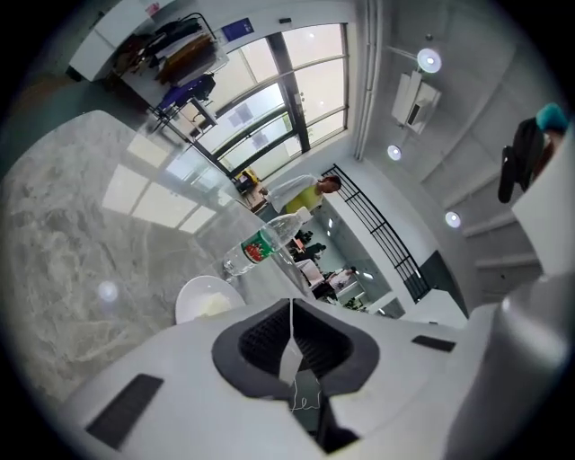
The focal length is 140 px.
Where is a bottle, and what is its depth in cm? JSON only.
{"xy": [276, 234], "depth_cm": 30.1}
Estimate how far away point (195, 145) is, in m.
2.38
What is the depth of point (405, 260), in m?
3.84
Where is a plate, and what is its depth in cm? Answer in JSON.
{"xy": [199, 289], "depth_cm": 20.4}
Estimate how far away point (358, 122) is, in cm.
360.0
